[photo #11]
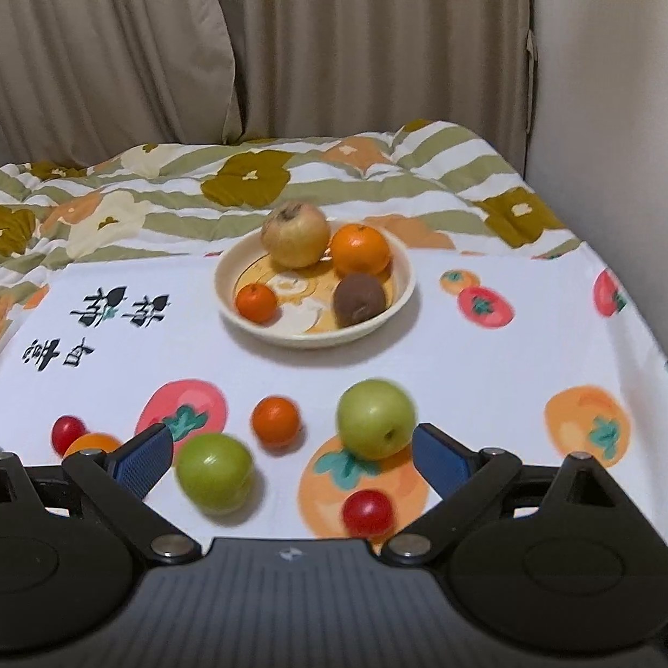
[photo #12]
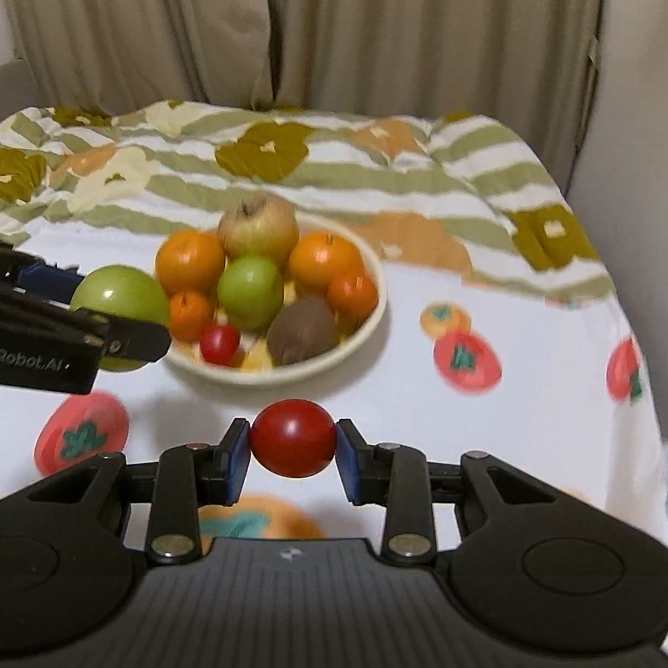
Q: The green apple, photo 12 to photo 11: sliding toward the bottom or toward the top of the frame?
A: Toward the bottom.
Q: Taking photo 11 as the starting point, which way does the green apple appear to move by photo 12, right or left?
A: Left.
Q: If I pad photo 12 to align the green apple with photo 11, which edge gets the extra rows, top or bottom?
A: Top.
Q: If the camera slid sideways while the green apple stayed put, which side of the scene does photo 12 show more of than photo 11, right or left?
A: Right.
